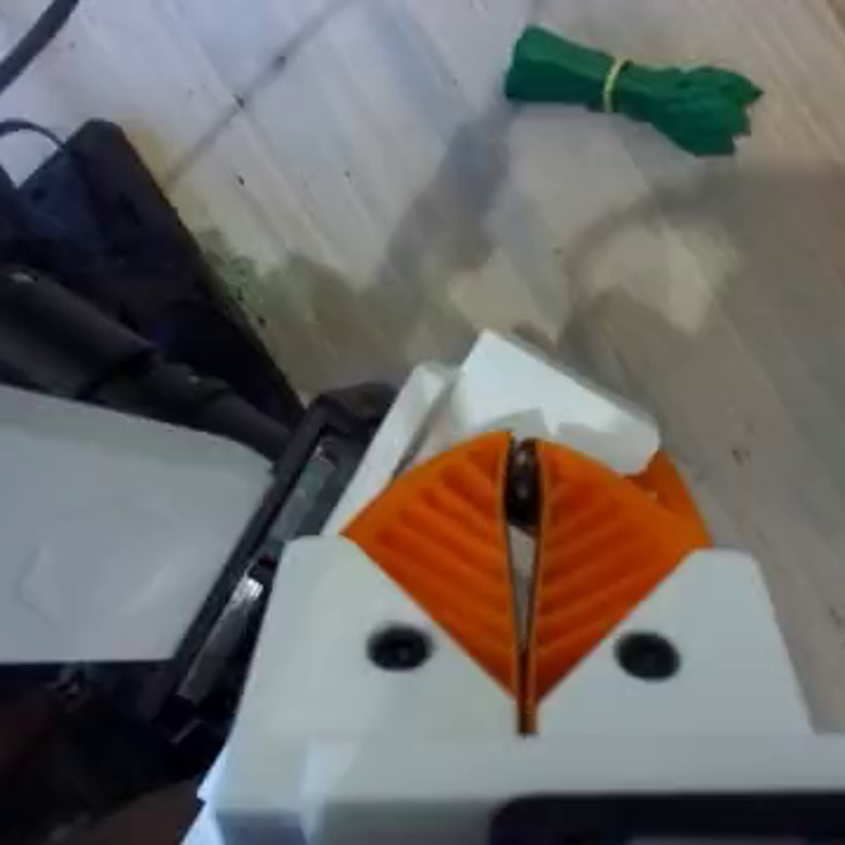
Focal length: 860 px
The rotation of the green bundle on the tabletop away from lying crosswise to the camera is 14°.
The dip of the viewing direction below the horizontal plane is 65°.
